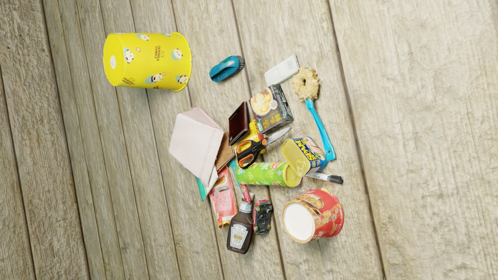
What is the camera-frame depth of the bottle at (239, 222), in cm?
115.7
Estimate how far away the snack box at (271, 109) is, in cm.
104.2
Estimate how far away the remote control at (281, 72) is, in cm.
100.1
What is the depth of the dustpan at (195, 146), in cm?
129.7
